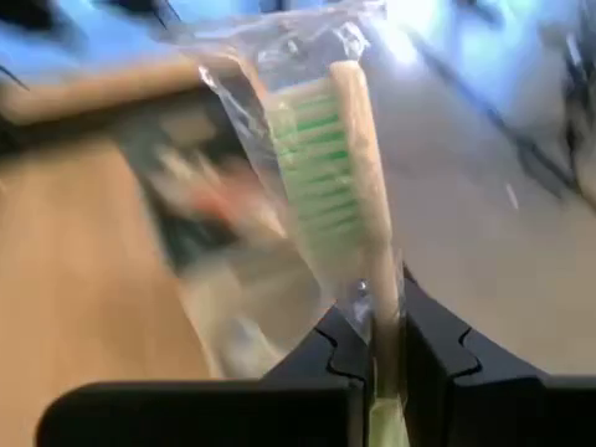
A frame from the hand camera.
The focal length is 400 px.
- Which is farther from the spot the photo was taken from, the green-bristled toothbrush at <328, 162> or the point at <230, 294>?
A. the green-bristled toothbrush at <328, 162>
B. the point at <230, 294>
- B
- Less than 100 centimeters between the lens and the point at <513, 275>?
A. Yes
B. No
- B
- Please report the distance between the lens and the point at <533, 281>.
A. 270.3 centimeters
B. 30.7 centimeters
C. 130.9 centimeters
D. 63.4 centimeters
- C
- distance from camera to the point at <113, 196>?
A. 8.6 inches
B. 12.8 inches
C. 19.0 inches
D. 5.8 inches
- C
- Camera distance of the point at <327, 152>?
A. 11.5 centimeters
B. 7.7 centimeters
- B
